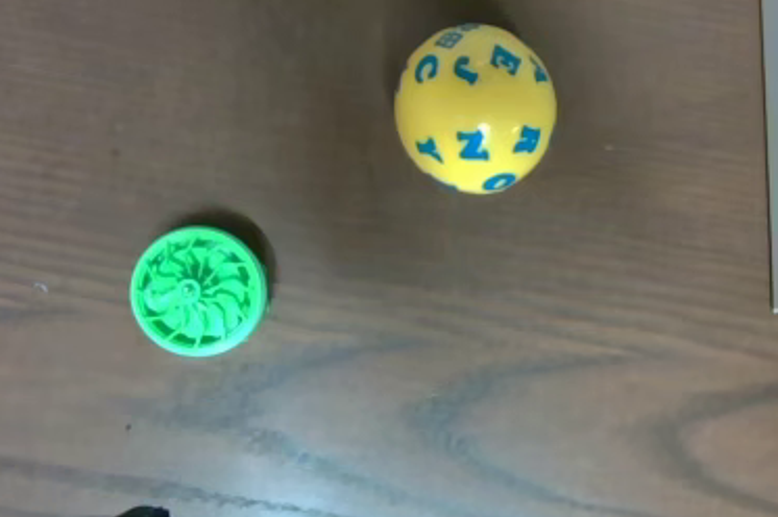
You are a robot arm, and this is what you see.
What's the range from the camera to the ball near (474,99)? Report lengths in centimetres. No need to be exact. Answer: 25
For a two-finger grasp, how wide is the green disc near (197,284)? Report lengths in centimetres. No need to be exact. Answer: 5
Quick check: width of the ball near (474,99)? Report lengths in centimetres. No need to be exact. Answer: 6
